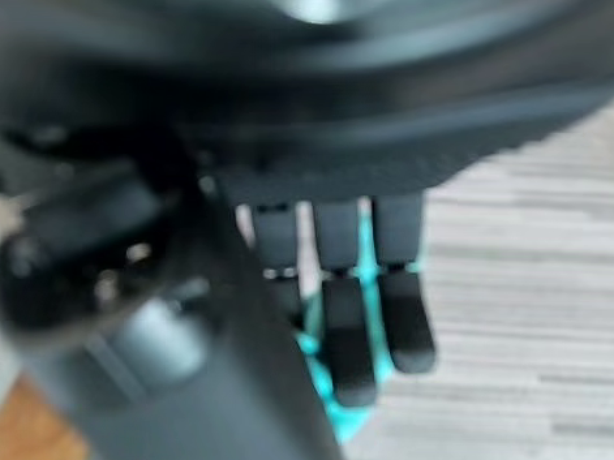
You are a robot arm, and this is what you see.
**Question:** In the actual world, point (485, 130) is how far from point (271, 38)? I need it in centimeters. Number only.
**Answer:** 3.4

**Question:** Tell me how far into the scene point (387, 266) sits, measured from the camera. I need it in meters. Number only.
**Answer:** 0.136

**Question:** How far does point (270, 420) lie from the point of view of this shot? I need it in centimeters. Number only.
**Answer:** 7.4

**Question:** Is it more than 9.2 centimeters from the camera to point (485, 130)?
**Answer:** No

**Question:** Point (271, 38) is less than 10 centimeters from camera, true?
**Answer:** Yes

